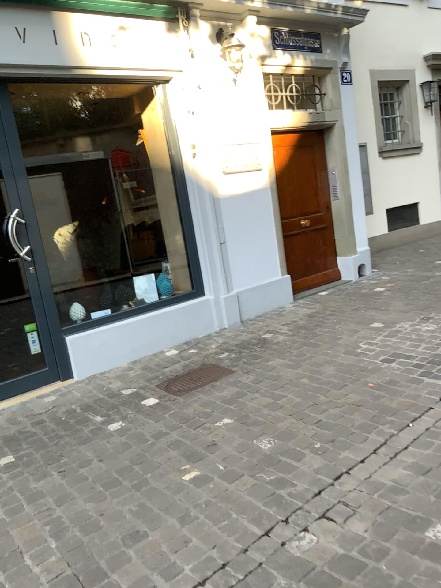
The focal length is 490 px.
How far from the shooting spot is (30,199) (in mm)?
3838

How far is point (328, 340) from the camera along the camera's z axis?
152 inches

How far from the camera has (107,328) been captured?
163 inches

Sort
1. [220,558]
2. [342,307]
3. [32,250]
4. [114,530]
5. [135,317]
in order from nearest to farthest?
[220,558] → [114,530] → [32,250] → [135,317] → [342,307]

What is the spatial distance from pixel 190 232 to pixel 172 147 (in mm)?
855

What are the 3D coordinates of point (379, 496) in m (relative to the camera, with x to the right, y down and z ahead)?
(0.64, 0.84, 1.97)

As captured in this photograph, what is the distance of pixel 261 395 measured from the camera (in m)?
3.10

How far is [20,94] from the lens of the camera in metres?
4.22

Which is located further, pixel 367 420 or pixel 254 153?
pixel 254 153

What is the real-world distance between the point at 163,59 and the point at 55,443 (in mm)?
3218

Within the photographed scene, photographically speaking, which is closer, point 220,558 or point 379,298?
point 220,558

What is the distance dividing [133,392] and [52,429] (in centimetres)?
61

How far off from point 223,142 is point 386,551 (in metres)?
3.79

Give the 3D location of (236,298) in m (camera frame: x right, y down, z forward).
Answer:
(0.17, 0.11, 4.79)

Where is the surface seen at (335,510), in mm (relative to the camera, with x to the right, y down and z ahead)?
(457, 877, 1935)

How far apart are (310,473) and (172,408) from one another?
1.15m

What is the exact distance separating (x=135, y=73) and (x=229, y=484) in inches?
133

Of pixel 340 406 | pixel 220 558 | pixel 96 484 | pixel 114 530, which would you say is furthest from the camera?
pixel 340 406

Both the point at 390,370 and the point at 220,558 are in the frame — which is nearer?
the point at 220,558

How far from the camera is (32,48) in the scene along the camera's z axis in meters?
3.57

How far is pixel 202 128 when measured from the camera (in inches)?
178

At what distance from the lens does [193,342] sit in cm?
446

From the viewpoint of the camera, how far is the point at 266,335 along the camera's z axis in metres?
4.23
